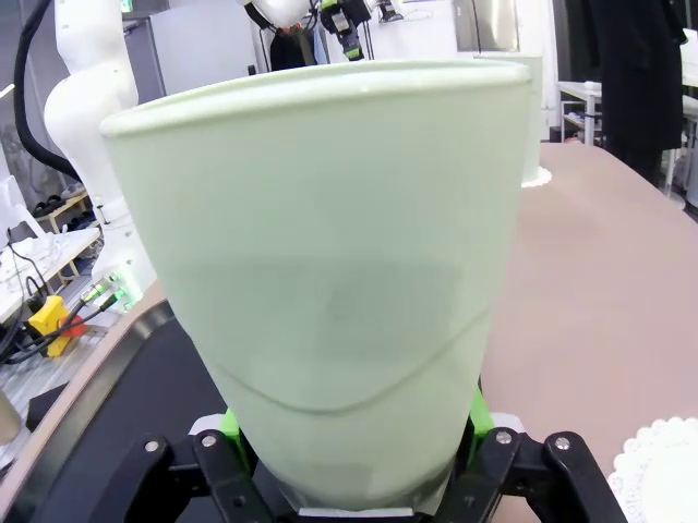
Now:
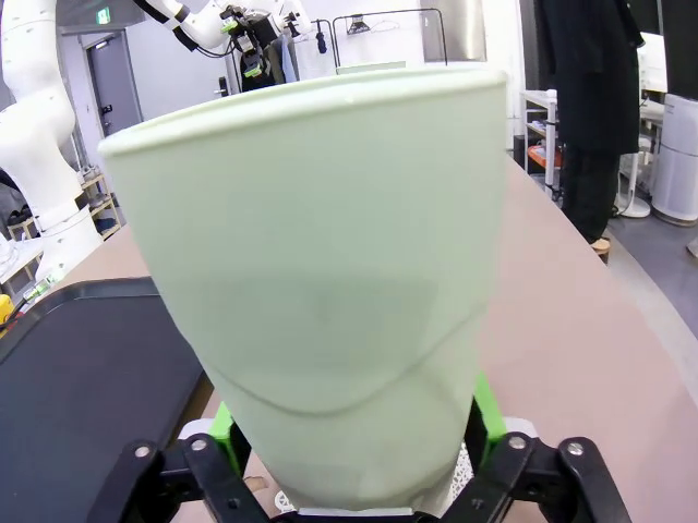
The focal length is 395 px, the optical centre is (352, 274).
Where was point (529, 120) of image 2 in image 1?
[566, 111]
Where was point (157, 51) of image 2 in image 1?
[183, 40]
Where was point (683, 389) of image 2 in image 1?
out of view
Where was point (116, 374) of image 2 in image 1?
hidden
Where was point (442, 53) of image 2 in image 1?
[475, 43]
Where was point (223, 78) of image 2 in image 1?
[252, 67]
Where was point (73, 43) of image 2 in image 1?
hidden
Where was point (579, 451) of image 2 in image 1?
on the gripper
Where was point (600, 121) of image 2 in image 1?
[646, 116]
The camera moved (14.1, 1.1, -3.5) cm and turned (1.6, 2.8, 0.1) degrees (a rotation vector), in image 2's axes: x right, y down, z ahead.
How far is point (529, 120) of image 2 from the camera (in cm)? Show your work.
Match in image 1: (566, 111)
Lens distortion: too large to triangulate
Estimated depth ≈ 280.1 cm
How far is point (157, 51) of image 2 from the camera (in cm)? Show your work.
Match in image 1: (183, 40)
Lens distortion: too large to triangulate
Estimated depth ≈ 333.4 cm
